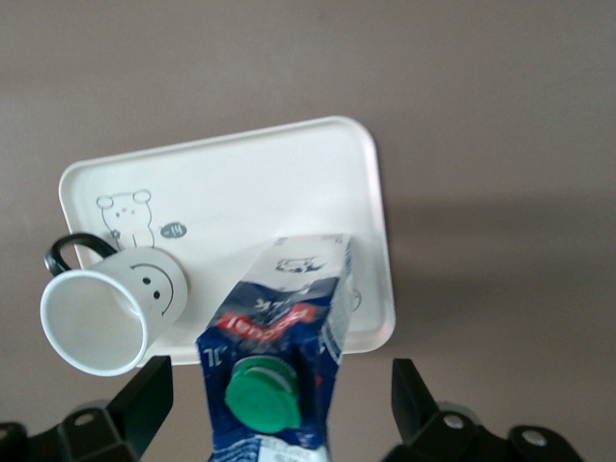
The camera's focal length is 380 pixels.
Input: Where in the image do you see the cup, and how far from the camera (in centimetres)? Format: JSON
Output: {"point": [99, 318], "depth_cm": 34.7}
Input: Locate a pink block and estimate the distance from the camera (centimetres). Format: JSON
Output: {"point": null, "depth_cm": null}
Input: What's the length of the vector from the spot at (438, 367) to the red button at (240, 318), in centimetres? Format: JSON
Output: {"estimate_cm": null}
Input: Find the milk and give the pixel. Format: JSON
Output: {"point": [278, 356]}
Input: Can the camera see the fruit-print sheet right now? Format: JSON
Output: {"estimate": false}
